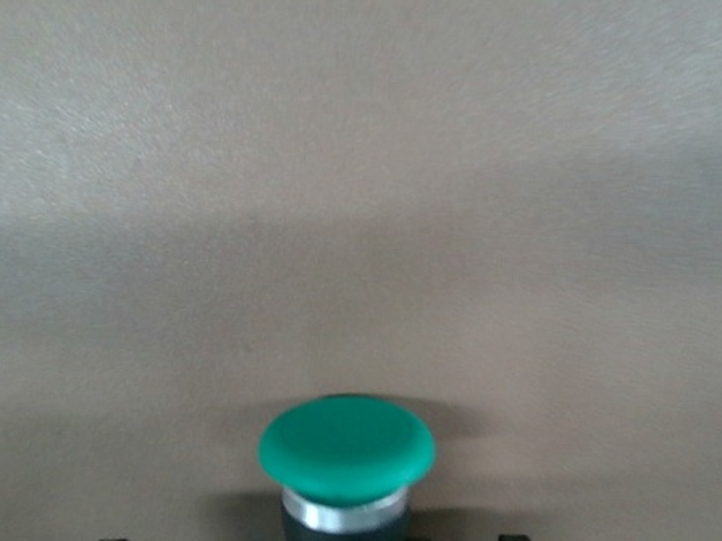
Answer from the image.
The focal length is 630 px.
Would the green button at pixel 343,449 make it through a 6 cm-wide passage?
Yep.

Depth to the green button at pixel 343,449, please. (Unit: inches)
5

